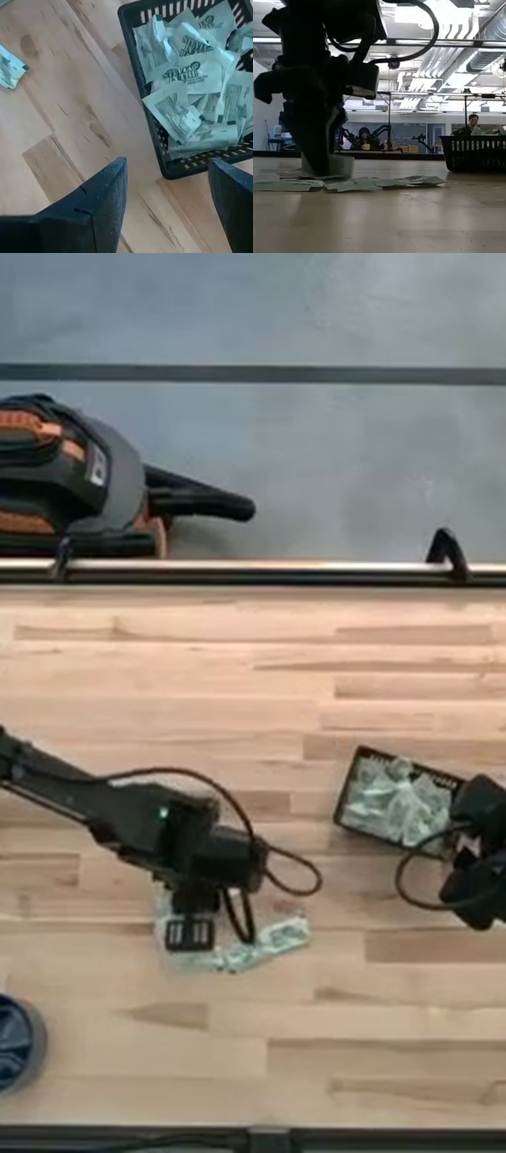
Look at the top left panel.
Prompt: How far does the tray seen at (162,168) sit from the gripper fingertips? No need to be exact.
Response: 7 centimeters

